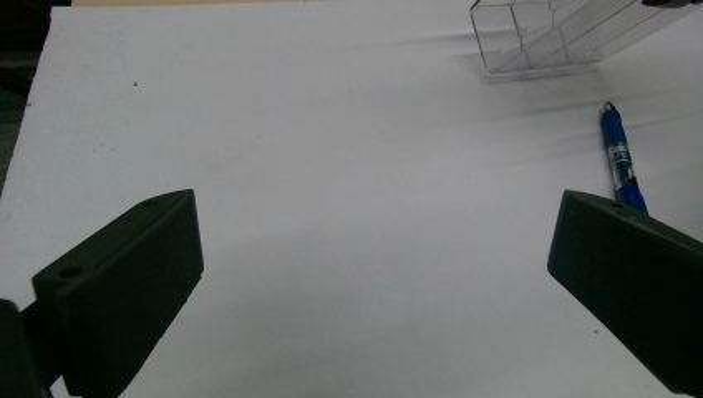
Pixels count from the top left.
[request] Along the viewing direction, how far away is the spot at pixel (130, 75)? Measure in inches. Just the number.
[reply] 9.5
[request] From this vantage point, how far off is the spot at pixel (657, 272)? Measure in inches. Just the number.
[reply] 2.7
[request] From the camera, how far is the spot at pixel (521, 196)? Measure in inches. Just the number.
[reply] 8.7
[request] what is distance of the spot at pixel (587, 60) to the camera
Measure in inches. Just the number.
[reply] 12.4
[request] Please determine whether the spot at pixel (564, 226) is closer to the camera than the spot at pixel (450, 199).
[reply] Yes.
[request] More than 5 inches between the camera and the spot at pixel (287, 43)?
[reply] Yes.
